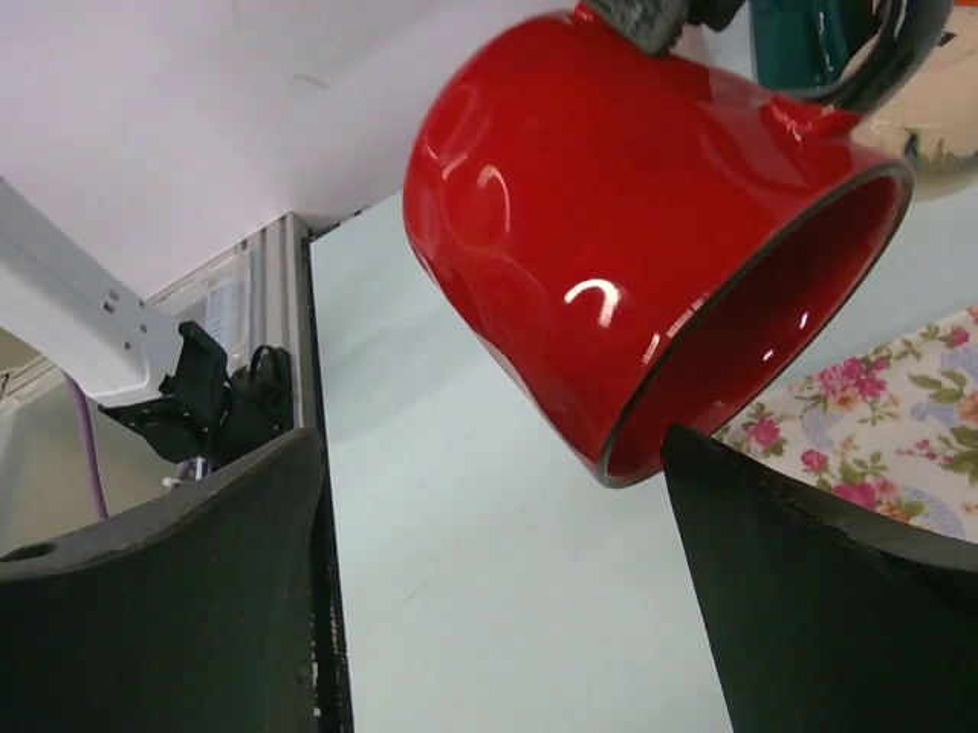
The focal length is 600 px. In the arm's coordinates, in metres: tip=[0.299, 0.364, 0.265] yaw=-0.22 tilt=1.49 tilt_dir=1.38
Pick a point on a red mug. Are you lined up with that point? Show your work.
Red mug: at (644, 225)
Going straight down, the gripper lands at: (671, 623)
Offset right in the picture ≈ 0.049 m, after correcting for the viewing angle (in raw pixels, the point is left of the landing spot)
Offset up in the picture ≈ 0.008 m
Picture right, in the arm's axes = (cos(yaw), sin(yaw)) = (cos(-0.22), sin(-0.22)) = (0.976, -0.218)
Picture up, in the arm's axes = (-sin(yaw), cos(yaw)) = (0.218, 0.976)
Move = offset right × picture right + offset up × picture up = 0.049 × (0.976, -0.218) + 0.008 × (0.218, 0.976) = (0.050, -0.003) m
Target = tip + move = (0.299, 0.364) + (0.050, -0.003) = (0.349, 0.361) m
Length of the move = √(0.050² + (-0.003)²) = 0.050 m
Lined up (within 0.02 m)? 0.050 ≥ 0.02, so no
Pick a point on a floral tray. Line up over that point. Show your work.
Floral tray: at (877, 431)
Going straight down, the gripper lands at: (671, 623)
Offset right in the picture ≈ 0.132 m
Offset up in the picture ≈ 0.088 m
Picture right, in the arm's axes = (cos(yaw), sin(yaw)) = (cos(-0.22), sin(-0.22)) = (0.976, -0.218)
Picture up, in the arm's axes = (-sin(yaw), cos(yaw)) = (0.218, 0.976)
Move = offset right × picture right + offset up × picture up = 0.132 × (0.976, -0.218) + 0.088 × (0.218, 0.976) = (0.148, 0.057) m
Target = tip + move = (0.299, 0.364) + (0.148, 0.057) = (0.447, 0.421) m
Length of the move = √(0.148² + 0.057²) = 0.159 m
Already lined up (within 0.02 m)? 0.159 ≥ 0.02, so no
